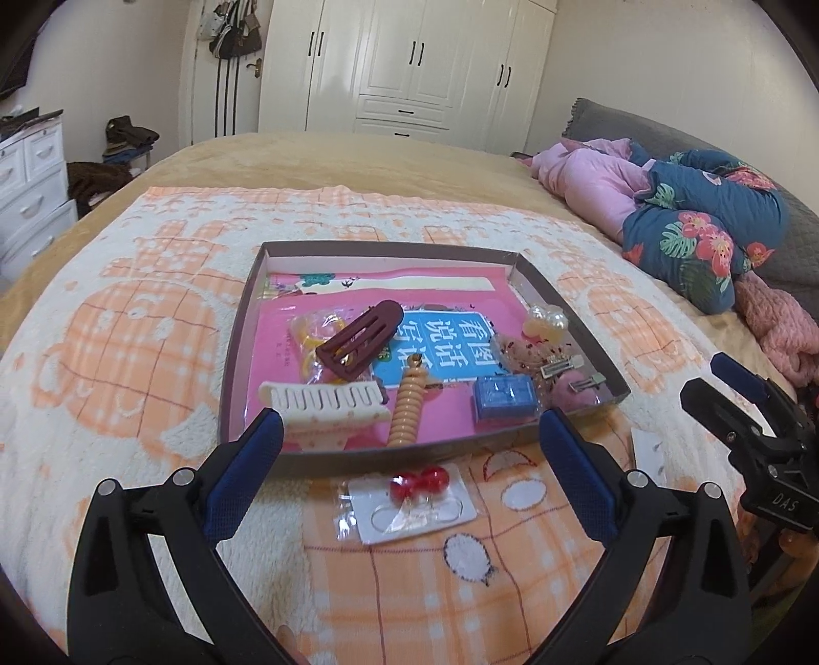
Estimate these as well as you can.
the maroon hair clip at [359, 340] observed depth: 226 millimeters
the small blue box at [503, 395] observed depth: 206 millimeters
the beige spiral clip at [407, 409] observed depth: 197 millimeters
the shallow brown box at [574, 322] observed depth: 287 millimeters
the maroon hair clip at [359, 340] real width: 32 millimeters
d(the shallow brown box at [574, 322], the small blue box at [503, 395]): 140 millimeters
